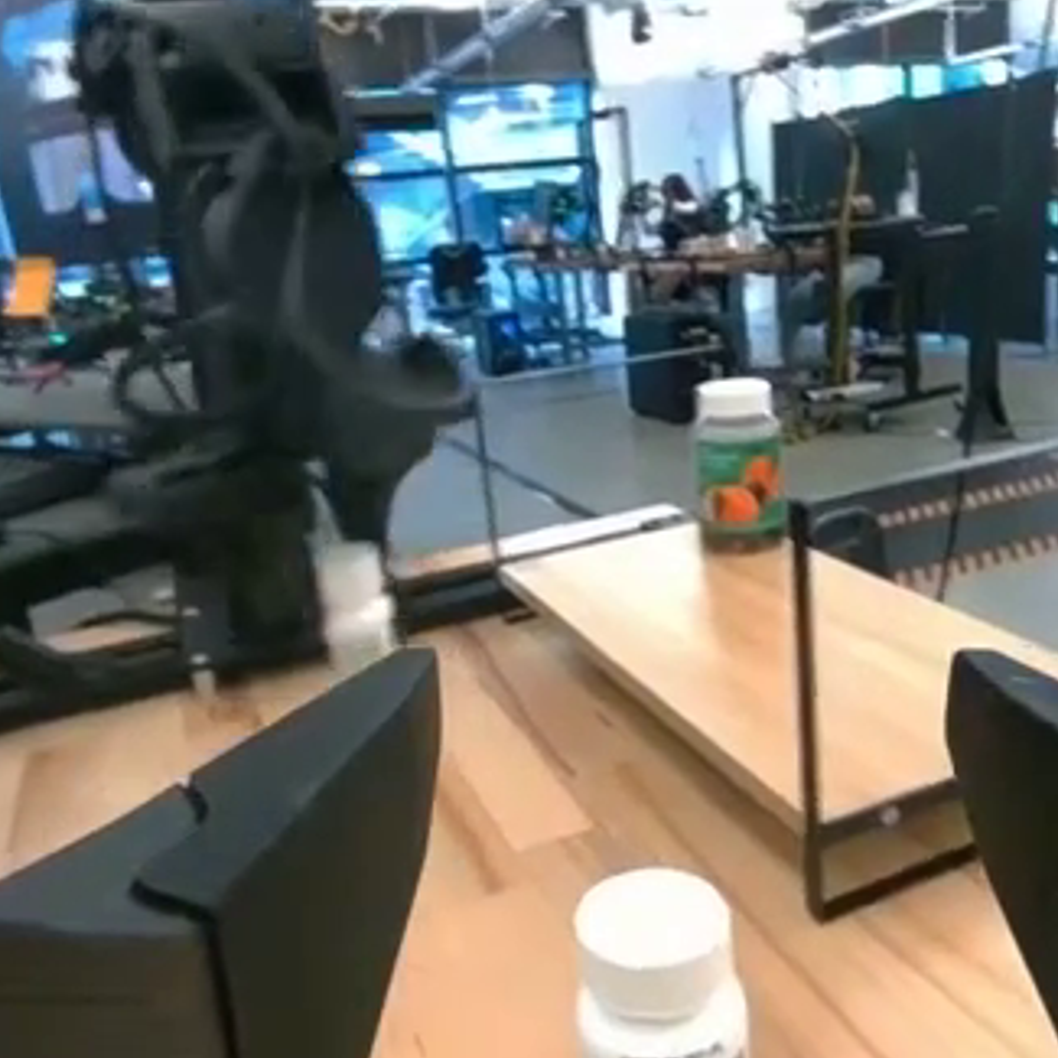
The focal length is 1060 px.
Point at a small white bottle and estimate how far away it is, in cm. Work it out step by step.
Pixel: (662, 994)
Edges: (584, 978), (737, 978)
Apparent span = 737 − 584 = 153 px
Real span ≈ 4.3 cm
Depth = focal length × real span / apparent span = 1060 × 4.3 / 153 = 29.8 cm
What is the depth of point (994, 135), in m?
3.89
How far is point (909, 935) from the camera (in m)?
0.42
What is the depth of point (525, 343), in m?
5.14
